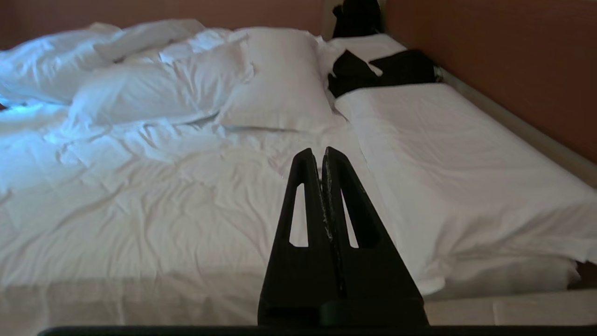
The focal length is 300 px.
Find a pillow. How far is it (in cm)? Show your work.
Location: (133, 94)
Opposite edges: (70, 109), (252, 73)
Size in the image = sqrt((252 - 70)^2 + (109 - 73)^2) = 186 px
Physical size ≈ 73.6 cm
Depth = focal length * physical size / size in the image = 300 * 73.6 / 186 = 118.7 cm
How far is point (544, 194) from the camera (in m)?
0.629
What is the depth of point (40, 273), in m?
0.661
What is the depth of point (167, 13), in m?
2.410
